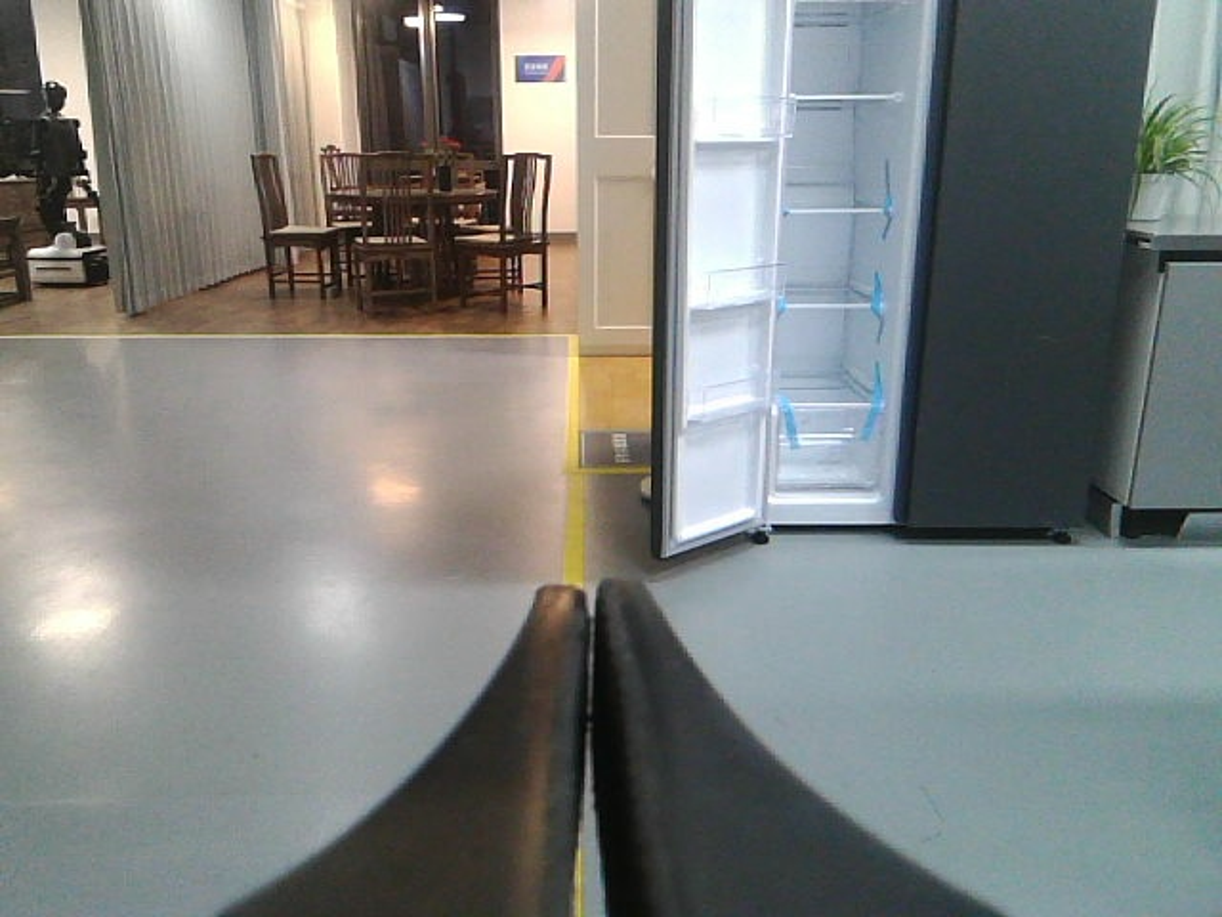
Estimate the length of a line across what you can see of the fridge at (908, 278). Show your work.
Real size ≈ 113.1 cm
Opposite edges: (655, 275), (1113, 282)
Apparent size = √((1113 - 655)² + (282 - 275)²) = 458 px
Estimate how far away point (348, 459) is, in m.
3.206
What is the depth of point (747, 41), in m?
2.057
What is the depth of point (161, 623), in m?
2.085
